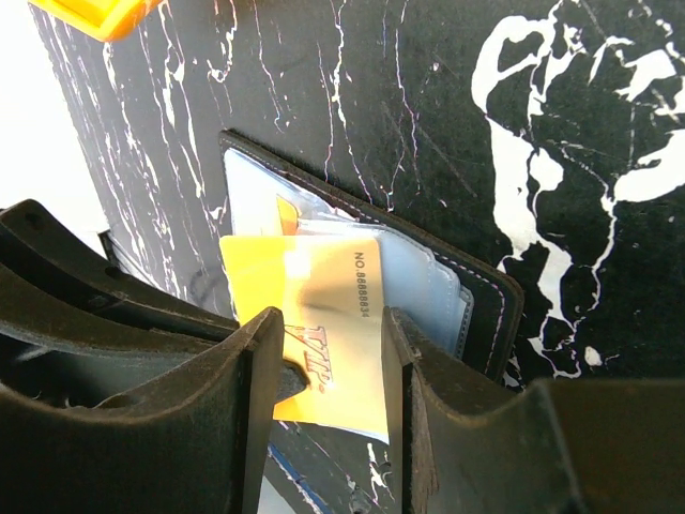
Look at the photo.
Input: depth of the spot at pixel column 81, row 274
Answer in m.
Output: 0.168 meters or so.
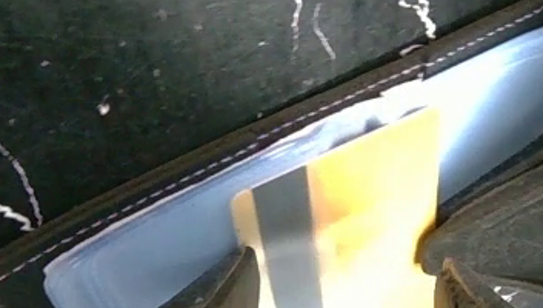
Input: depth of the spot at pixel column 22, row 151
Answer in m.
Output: 0.113 meters or so.
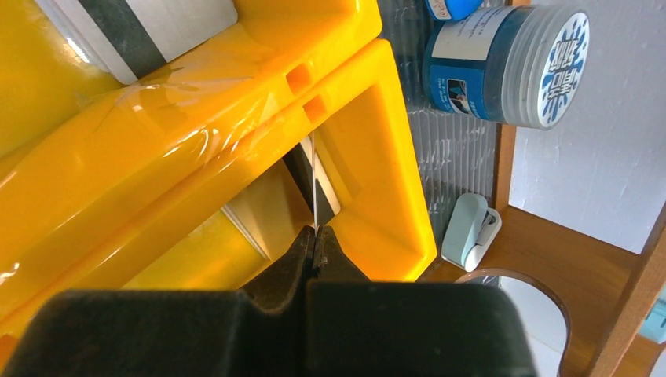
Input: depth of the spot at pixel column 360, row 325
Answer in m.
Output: 0.031 meters or so.
